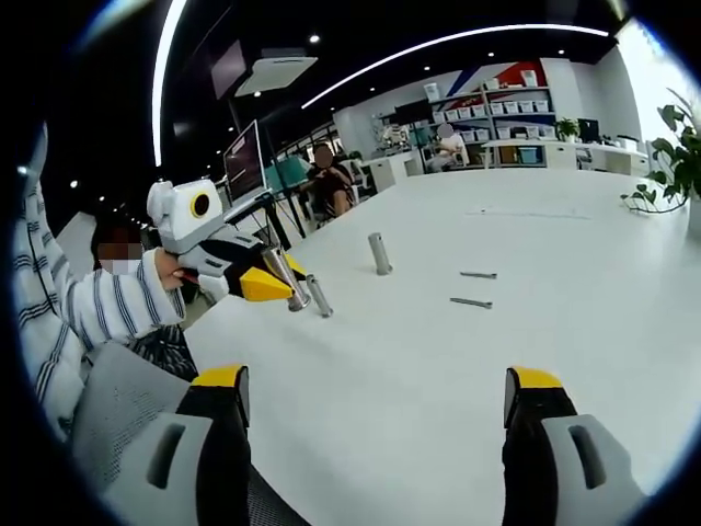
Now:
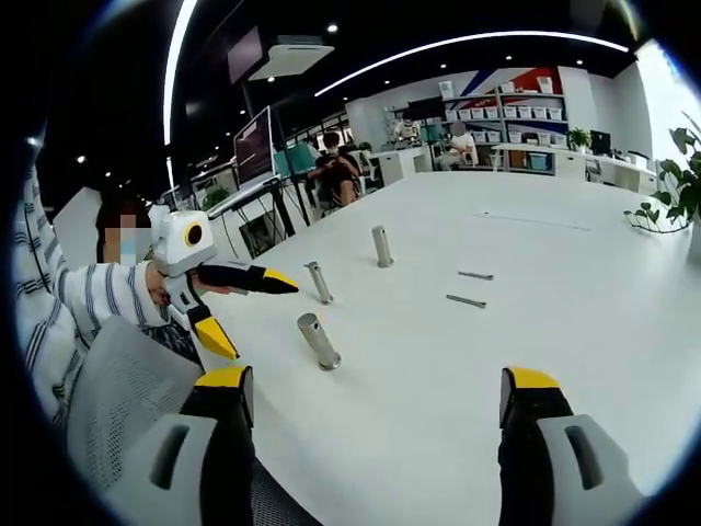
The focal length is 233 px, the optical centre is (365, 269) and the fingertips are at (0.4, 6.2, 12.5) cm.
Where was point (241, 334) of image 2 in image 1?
[242, 348]
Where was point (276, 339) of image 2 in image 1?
[277, 351]
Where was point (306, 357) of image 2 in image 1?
[307, 369]
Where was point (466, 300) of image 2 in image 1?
[470, 301]
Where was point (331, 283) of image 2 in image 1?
[329, 295]
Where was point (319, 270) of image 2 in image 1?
[316, 282]
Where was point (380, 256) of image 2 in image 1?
[378, 264]
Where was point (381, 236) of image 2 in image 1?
[378, 243]
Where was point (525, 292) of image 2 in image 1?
[529, 287]
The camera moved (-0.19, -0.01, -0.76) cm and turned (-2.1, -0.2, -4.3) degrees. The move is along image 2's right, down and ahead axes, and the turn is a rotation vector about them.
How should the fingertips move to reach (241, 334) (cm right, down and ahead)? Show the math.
In image 1: (242, 348)
Lens distortion: too large to triangulate
Depth ≈ 30.4 cm
Right of the camera ≈ -18.6 cm
Down from the camera ≈ 9.9 cm
Offset = (right, down, depth) - fingertips = (-18.6, 9.9, 30.4) - (0.4, 6.2, 12.5) = (-19.0, 3.7, 17.9) cm
Is that point where the fingertips would close? no
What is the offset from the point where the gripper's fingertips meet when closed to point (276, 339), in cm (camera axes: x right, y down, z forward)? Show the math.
In image 1: (277, 351)
Lens distortion: small
With the camera's turn undone = (277, 351) rotated by (2.1, 0.2, 4.3) degrees = (273, 335)
Disparity in y = 335 - 339 = -4 px, too small to triangulate
Depth ≈ 28.2 cm
Right of the camera ≈ -11.7 cm
Down from the camera ≈ 9.3 cm
Offset = (right, down, depth) - fingertips = (-11.7, 9.3, 28.2) - (0.4, 6.2, 12.5) = (-12.1, 3.1, 15.7) cm
Is that point where the fingertips would close? no
